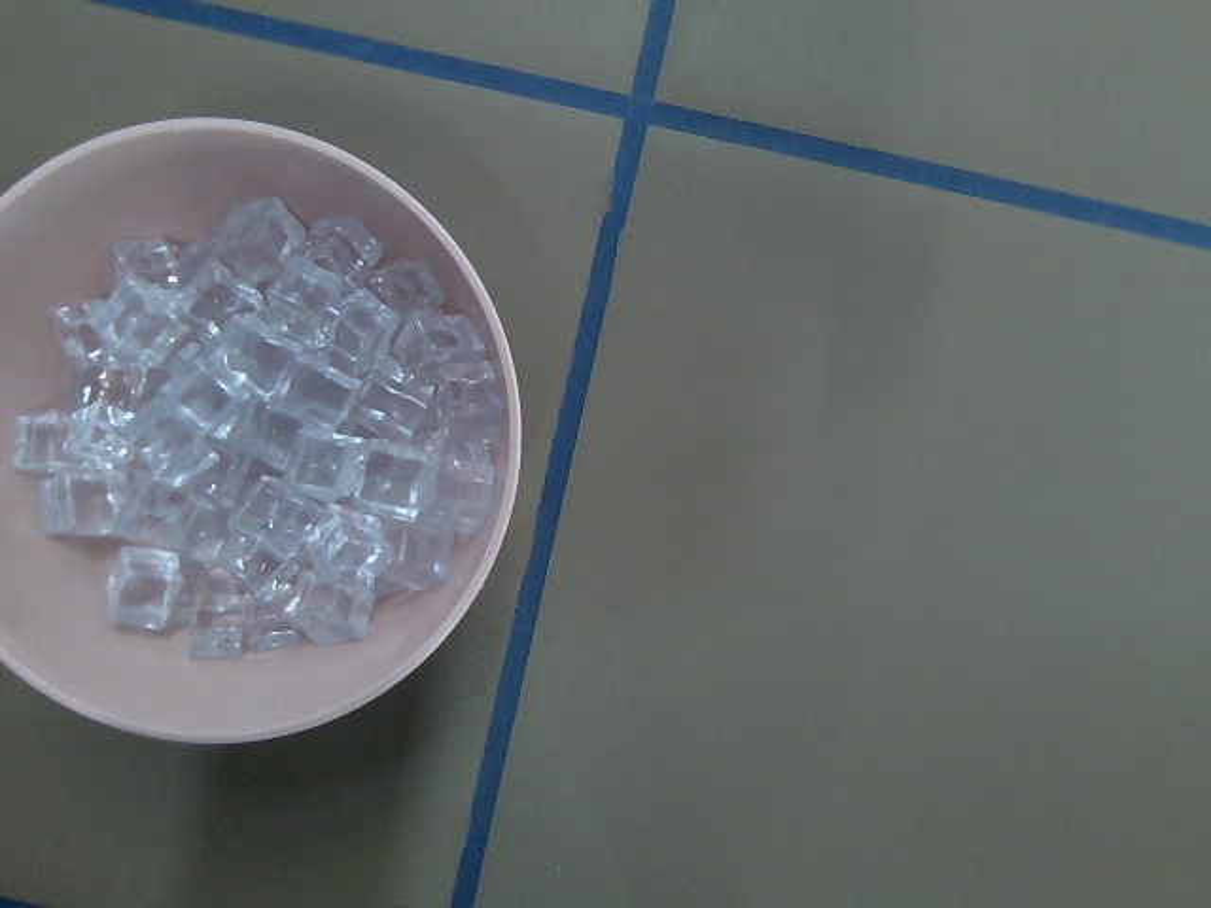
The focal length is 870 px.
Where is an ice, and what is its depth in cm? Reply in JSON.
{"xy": [144, 581], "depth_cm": 33.2}
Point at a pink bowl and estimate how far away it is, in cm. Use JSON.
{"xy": [165, 178], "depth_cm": 30.4}
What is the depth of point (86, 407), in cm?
33.5
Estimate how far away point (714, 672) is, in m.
0.382
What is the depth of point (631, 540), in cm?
38.0
